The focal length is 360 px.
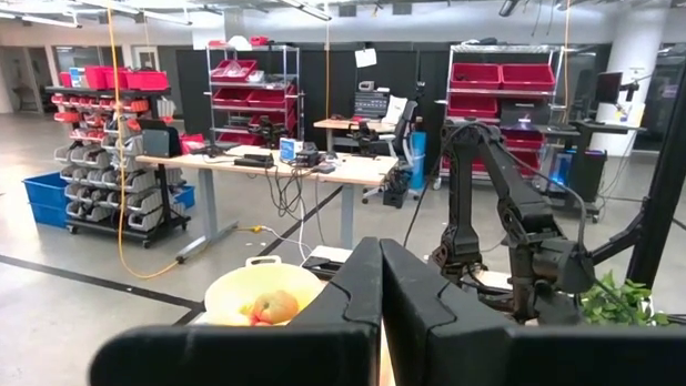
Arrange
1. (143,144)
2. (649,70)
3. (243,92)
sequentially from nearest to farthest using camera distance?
(143,144) → (649,70) → (243,92)

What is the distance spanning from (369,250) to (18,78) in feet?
24.327

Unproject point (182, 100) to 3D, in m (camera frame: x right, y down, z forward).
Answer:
(-2.402, -1.389, 5.395)

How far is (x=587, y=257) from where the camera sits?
52.6cm

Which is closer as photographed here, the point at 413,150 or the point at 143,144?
the point at 143,144

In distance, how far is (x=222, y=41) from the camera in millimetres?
5195

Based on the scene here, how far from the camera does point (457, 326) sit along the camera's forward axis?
58 mm

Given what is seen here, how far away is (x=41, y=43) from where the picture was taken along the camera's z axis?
5272 mm

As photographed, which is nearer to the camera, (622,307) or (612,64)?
(622,307)

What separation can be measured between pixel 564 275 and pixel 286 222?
3.048 meters

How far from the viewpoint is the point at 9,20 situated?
519.6 centimetres

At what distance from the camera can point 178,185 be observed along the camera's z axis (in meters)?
3.190

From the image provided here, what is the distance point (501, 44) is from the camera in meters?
4.147

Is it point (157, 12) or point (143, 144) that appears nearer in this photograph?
point (143, 144)

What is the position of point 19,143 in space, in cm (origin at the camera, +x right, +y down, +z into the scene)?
(-471.5, -72.0, 524.4)

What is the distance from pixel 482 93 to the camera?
4.195 metres

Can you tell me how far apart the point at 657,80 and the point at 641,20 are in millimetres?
728

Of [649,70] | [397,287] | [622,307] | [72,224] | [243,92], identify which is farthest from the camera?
[243,92]

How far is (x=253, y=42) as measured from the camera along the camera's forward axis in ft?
16.441

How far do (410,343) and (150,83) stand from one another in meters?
3.109

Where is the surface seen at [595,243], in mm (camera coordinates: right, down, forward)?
(2212, 442, 3091)

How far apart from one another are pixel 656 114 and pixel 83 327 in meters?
5.595

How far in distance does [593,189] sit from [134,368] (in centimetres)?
436.2
